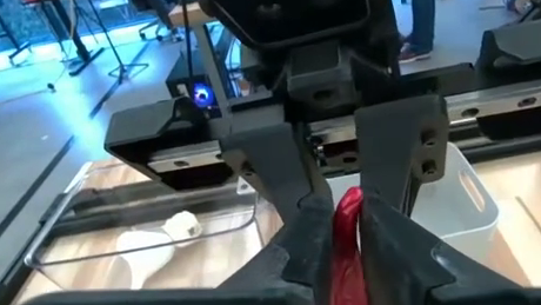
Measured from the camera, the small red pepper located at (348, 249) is 4 in away.
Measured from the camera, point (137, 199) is 23 in away.
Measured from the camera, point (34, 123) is 132 in away.
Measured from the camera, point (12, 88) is 162 in away.
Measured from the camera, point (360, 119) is 5 in away.
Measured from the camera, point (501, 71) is 5 in away.
